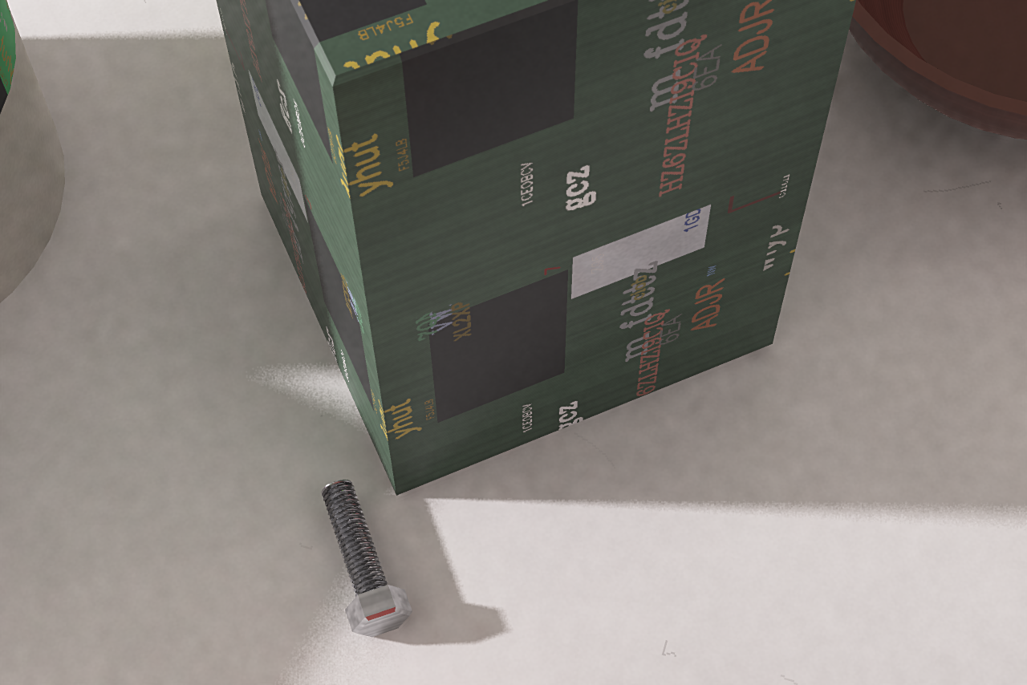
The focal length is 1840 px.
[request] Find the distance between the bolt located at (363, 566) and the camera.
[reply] The bolt located at (363, 566) is at a depth of 0.317 m.
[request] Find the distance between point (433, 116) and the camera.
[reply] Point (433, 116) is at a depth of 0.237 m.
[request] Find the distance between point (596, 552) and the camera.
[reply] Point (596, 552) is at a depth of 0.325 m.
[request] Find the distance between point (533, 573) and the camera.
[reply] Point (533, 573) is at a depth of 0.324 m.
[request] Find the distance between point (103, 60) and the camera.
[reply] Point (103, 60) is at a depth of 0.378 m.
